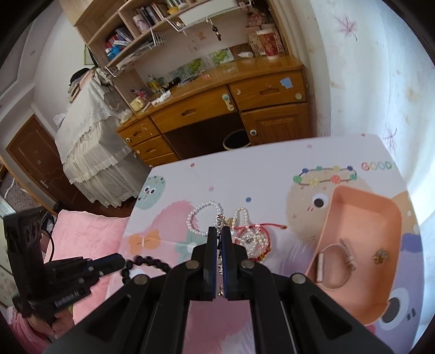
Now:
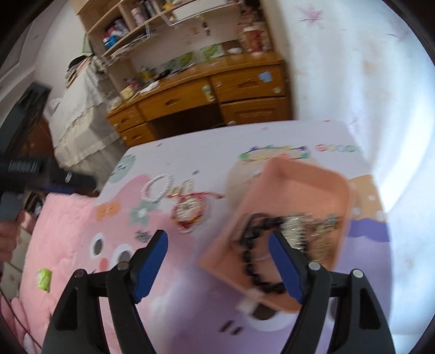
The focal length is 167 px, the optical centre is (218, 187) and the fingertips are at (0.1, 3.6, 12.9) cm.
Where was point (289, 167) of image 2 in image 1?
[353, 195]
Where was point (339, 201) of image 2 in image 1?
[392, 226]
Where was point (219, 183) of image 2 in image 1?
[279, 212]
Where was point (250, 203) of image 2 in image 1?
[326, 236]
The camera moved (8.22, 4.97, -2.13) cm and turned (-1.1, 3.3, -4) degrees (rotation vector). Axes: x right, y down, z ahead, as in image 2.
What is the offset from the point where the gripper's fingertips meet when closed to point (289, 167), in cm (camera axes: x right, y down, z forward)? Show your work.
In image 1: (353, 195)
Lens distortion: too large to triangulate
Depth by eye ≈ 22.6 cm
Right of the camera ≈ 10.4 cm
Down from the camera ≈ -2.9 cm
From the fingertips = (right, down, depth) - fingertips = (10.4, -2.9, 22.6) - (0.1, 3.6, 12.9) = (10.3, -6.5, 9.7) cm
If I closed now, would that point be between the fingertips? no
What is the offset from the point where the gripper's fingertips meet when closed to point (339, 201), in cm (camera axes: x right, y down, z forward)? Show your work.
In image 1: (392, 226)
Lens distortion: too large to triangulate
Depth by eye ≈ 18.5 cm
Right of the camera ≈ 16.7 cm
Down from the camera ≈ 1.9 cm
From the fingertips = (right, down, depth) - fingertips = (16.7, 1.9, 18.5) - (0.1, 3.6, 12.9) = (16.6, -1.7, 5.6) cm
If I closed now, would that point be between the fingertips? no
